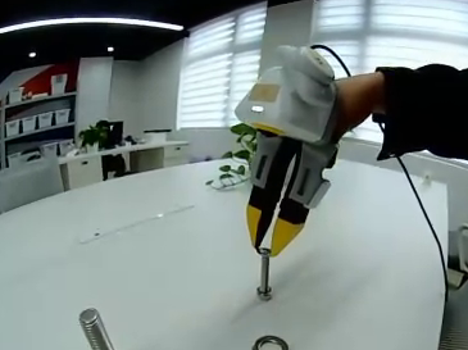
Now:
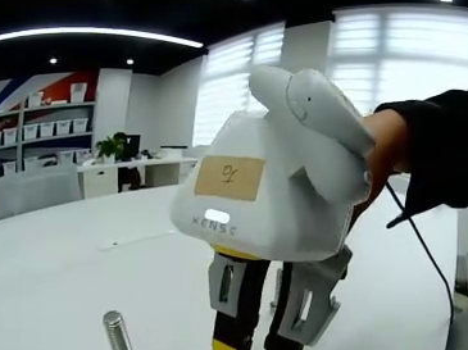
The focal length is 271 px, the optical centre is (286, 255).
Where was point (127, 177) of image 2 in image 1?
[112, 165]
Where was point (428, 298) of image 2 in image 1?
[423, 277]
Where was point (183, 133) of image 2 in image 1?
[167, 117]
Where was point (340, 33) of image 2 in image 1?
[324, 11]
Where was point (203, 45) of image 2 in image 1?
[184, 28]
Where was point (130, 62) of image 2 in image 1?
[110, 49]
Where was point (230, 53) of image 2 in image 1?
[211, 34]
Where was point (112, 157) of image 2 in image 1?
[95, 145]
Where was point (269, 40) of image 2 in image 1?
[251, 19]
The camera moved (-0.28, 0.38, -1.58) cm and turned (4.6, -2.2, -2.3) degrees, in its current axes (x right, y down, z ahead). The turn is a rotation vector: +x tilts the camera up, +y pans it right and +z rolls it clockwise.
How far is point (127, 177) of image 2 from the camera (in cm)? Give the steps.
In image 1: (112, 165)
Lens distortion: too large to triangulate
Depth ~ 297.9 cm
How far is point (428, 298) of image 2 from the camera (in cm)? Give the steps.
In image 1: (423, 277)
Lens distortion: too large to triangulate
Depth ~ 41.9 cm
